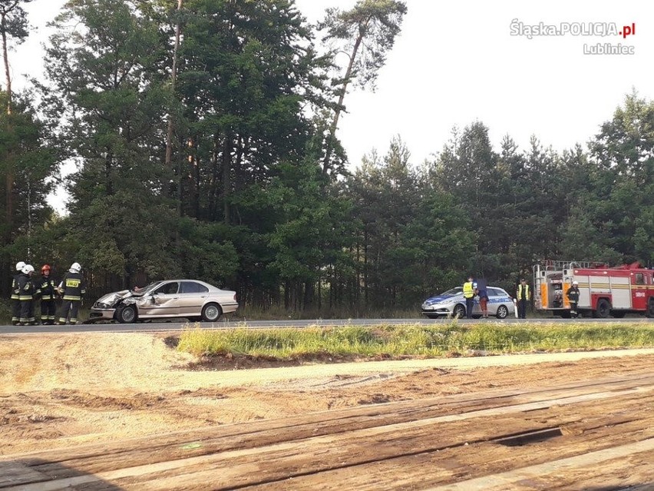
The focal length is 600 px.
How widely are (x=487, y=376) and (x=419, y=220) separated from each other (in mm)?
28450

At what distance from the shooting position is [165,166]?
29250 mm

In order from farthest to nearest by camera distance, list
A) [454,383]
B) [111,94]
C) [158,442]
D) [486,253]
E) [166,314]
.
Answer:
[486,253], [111,94], [166,314], [454,383], [158,442]

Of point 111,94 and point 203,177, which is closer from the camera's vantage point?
point 111,94

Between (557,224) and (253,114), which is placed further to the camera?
(557,224)

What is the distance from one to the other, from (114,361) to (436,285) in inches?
1100

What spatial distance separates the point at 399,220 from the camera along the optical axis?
41.6 m

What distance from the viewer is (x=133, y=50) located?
2823cm

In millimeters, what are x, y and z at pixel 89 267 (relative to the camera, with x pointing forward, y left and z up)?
(25625, 10154, -951)

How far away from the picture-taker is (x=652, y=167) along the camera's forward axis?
155ft

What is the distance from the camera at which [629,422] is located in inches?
282

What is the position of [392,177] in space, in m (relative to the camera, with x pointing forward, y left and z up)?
(42.62, -4.67, 4.86)

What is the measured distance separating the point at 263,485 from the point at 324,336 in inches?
448

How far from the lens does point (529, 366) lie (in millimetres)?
12578

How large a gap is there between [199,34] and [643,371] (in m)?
28.0

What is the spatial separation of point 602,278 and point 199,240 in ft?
71.4

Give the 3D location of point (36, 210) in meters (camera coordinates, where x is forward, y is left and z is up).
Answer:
(29.06, 14.08, 1.67)

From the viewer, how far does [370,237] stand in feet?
137

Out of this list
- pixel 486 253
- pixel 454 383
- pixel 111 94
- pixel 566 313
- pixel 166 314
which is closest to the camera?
pixel 454 383

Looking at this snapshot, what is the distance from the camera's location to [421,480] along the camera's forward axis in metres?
5.00

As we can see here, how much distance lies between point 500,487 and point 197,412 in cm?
420

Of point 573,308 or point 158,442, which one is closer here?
point 158,442

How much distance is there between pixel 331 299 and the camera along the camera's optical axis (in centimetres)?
4084
